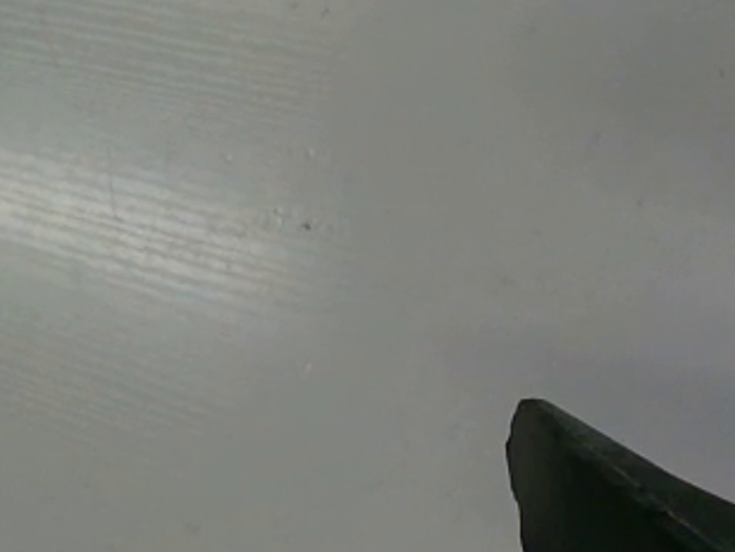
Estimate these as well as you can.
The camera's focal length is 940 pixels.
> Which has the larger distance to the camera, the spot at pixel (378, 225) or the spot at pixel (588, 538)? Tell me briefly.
the spot at pixel (378, 225)
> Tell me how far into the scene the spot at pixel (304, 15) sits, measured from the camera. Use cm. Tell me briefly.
It's 30.4 centimeters away.
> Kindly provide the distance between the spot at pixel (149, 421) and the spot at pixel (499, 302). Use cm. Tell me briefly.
Roughly 14.0 centimeters.
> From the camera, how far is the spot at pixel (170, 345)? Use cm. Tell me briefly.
Looks like 34.1 centimeters.
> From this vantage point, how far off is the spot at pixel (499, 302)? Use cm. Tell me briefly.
The depth is 31.4 centimeters.
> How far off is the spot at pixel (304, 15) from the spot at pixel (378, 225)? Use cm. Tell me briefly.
Looks like 7.2 centimeters.
